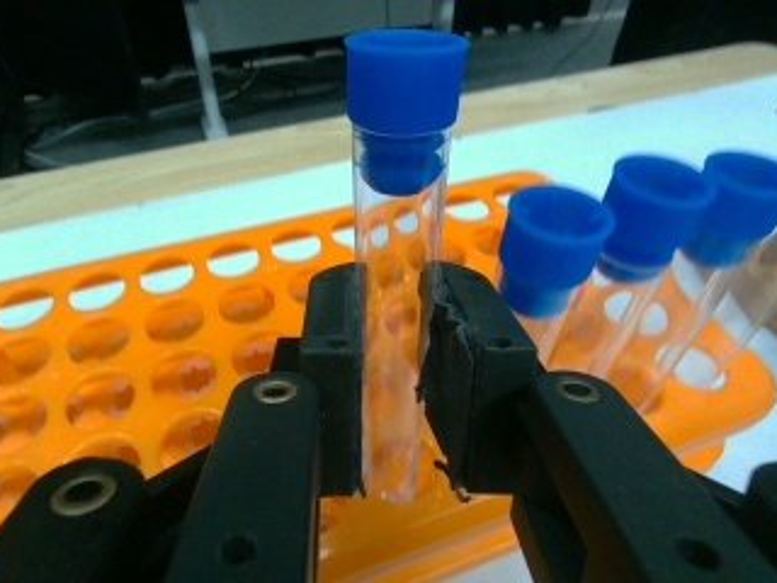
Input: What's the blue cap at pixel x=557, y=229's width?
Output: 1.5 cm.
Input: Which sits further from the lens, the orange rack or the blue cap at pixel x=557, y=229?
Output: The orange rack.
